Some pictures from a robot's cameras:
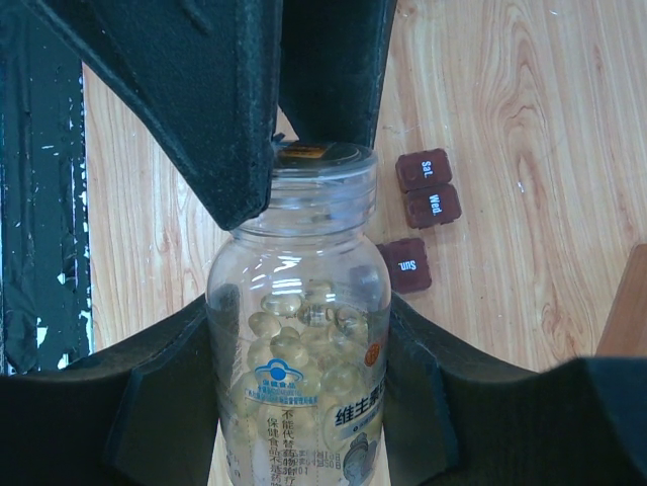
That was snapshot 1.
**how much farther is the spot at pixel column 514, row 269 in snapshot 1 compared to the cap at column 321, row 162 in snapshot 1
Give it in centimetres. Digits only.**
23.3

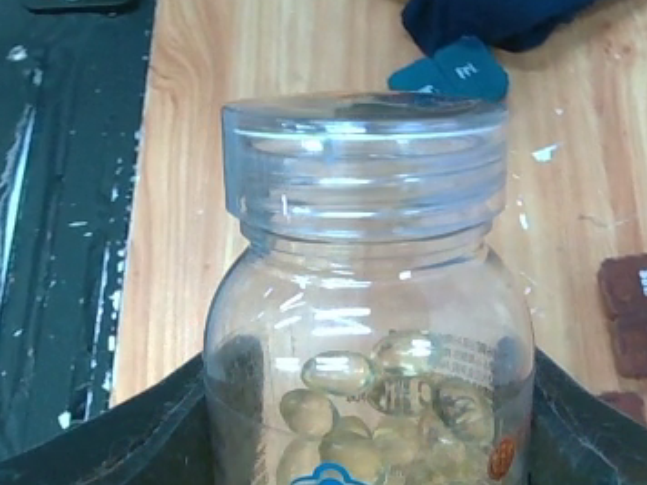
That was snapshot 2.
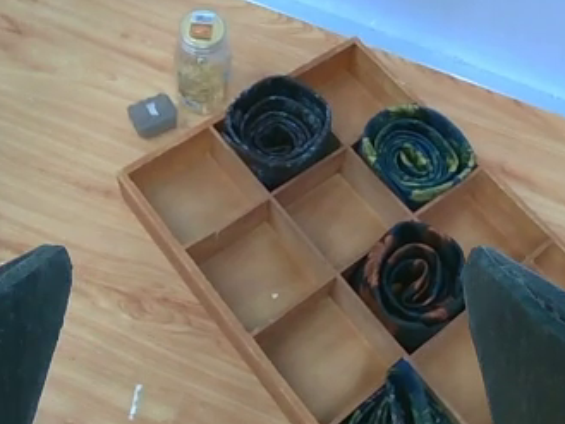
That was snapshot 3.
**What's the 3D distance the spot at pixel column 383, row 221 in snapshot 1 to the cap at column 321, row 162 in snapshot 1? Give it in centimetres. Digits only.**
23.6

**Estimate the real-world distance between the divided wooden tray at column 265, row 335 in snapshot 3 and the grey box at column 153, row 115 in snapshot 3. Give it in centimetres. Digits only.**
22.2

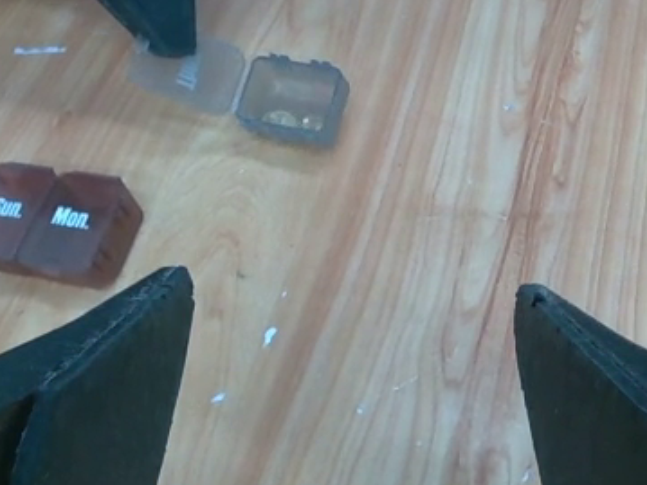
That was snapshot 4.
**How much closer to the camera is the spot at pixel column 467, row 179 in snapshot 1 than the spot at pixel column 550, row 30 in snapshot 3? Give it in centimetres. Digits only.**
30.7

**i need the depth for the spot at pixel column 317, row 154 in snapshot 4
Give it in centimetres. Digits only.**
27.5

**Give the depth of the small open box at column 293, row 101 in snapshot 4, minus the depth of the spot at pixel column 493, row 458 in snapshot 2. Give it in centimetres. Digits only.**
17.7

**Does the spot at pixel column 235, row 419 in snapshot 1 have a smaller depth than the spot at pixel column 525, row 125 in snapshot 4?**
Yes.

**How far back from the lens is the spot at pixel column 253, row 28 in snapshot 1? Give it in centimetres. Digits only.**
6.1

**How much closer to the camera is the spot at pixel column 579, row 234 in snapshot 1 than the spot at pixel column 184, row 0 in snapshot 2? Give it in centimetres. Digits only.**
11.9

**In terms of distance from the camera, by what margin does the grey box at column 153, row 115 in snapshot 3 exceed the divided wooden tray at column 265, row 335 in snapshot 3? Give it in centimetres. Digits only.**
7.8

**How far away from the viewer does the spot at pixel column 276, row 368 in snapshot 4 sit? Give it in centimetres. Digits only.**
23.7

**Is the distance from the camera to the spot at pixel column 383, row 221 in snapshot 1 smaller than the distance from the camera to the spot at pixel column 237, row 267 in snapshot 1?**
No.

